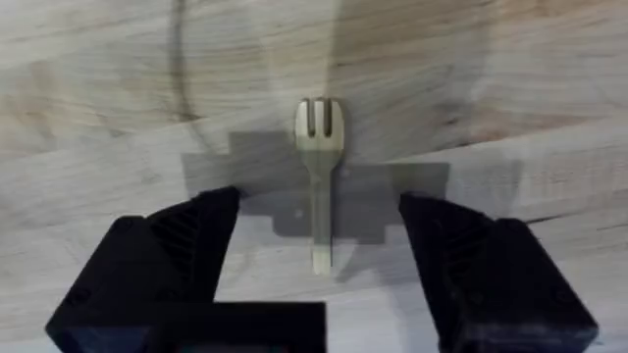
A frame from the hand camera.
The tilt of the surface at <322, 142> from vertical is 83°.
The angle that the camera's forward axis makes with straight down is 28°.
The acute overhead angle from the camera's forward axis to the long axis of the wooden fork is 4°.
